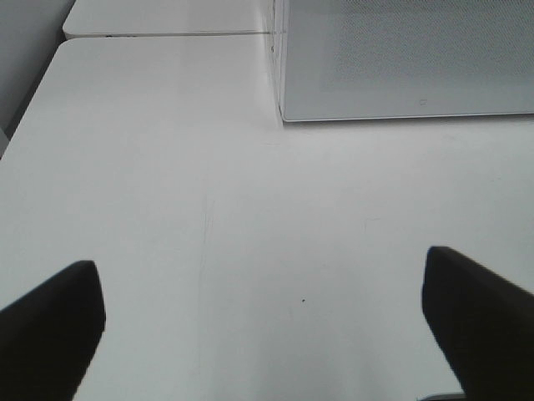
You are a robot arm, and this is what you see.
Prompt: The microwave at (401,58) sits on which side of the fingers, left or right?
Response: I'd say right.

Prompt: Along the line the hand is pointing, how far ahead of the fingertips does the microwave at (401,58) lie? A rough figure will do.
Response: I'd say 15 inches.

